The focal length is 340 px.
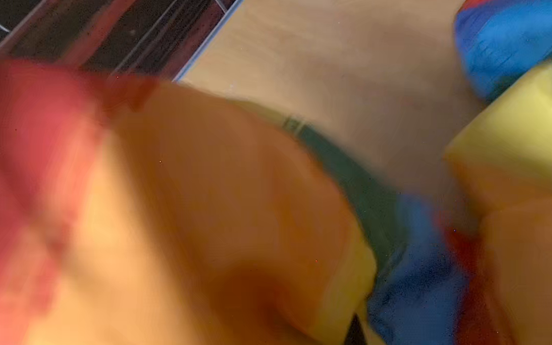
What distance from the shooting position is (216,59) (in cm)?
49.8

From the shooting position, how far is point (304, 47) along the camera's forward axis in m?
0.43

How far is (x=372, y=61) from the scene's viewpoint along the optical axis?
367mm

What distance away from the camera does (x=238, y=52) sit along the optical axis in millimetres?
482

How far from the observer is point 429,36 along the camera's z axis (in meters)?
0.34

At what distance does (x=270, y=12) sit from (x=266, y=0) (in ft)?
0.10

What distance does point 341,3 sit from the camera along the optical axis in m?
0.42

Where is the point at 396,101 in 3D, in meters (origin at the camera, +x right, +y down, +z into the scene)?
(0.125, -0.069, 0.333)

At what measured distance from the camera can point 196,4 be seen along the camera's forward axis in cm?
56.8

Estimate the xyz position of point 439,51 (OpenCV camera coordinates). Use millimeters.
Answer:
(173, -120, 329)

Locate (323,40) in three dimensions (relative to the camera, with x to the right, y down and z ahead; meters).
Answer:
(0.062, -0.157, 0.415)

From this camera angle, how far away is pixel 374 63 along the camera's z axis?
14.30 inches

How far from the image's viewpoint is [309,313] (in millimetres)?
81
